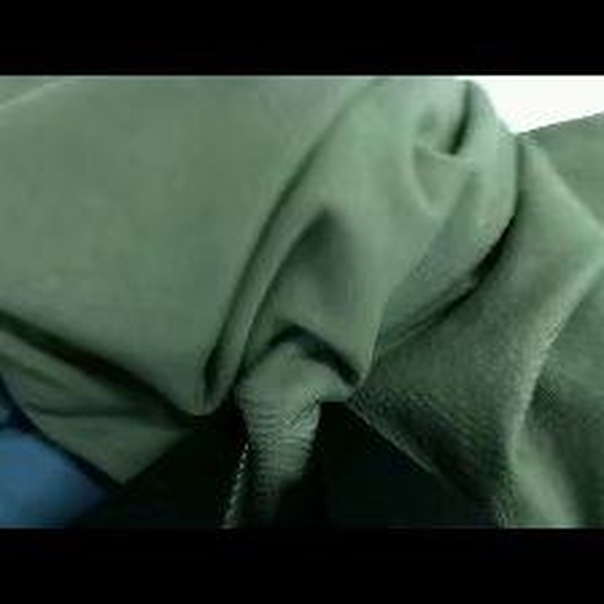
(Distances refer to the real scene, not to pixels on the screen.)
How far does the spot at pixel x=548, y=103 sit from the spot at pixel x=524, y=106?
10 millimeters.
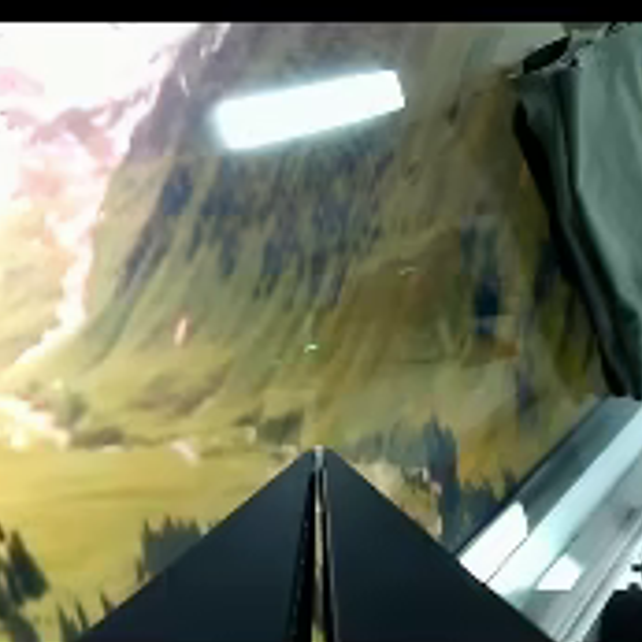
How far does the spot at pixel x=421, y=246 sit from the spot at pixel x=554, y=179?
220 millimeters.
